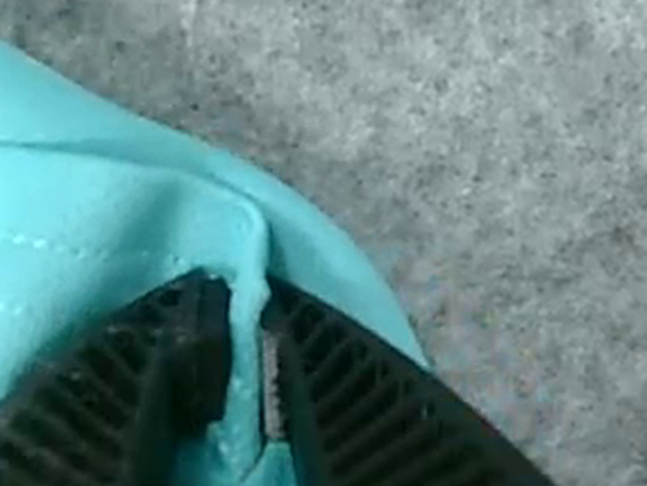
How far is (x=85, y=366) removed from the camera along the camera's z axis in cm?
11.0

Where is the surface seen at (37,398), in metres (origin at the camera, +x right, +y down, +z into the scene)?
(-0.029, 0.016, 0.105)

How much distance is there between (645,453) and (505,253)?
33 mm

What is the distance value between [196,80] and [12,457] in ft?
0.171

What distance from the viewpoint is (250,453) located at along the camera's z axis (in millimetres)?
126

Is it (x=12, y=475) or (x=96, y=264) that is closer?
(x=12, y=475)

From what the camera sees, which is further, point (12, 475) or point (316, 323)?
point (316, 323)

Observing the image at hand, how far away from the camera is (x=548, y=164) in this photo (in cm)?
13.3

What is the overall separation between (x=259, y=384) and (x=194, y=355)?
0.48 inches

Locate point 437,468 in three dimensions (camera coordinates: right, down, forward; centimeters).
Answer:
(1.1, 2.1, 9.8)

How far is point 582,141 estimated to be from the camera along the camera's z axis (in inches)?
5.24

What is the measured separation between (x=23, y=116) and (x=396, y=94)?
0.046 meters

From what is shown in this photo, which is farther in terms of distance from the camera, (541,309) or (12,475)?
(541,309)

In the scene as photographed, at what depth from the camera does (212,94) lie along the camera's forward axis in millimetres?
129

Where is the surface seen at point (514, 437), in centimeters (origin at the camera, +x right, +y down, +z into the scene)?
(2.5, 2.6, 14.0)

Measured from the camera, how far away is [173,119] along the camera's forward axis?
12.9cm

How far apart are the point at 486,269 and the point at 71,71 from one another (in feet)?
0.193

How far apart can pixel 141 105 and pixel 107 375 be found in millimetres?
36

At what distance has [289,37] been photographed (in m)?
0.128

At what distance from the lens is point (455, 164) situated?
0.435 feet

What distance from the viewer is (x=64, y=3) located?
0.411 feet
